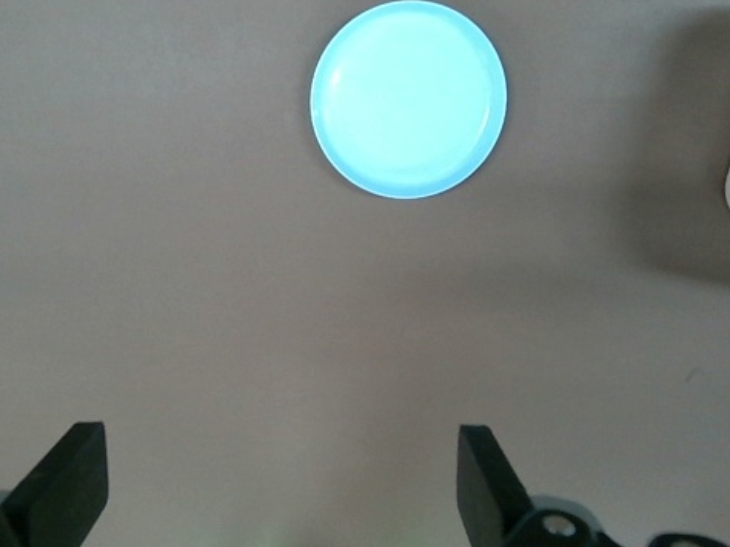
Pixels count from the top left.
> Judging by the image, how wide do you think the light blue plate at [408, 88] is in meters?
0.184 m
